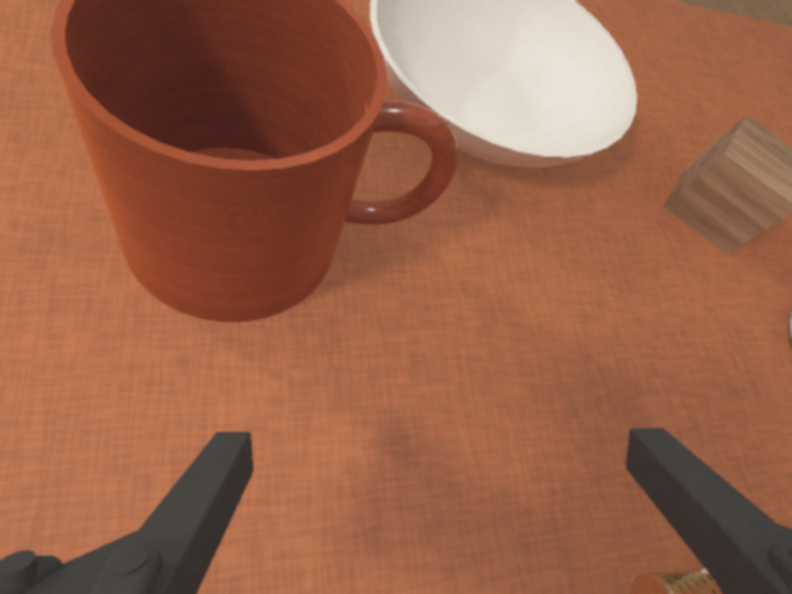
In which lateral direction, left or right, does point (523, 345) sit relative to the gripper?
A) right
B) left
A

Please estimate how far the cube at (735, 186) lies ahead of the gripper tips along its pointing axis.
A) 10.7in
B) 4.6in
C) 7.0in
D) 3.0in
C

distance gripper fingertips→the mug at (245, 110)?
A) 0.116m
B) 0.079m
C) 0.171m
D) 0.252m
C

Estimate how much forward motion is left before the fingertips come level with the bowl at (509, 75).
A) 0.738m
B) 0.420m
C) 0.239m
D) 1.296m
C

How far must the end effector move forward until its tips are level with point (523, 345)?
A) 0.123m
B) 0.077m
A

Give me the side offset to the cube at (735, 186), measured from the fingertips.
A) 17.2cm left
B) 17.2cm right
B

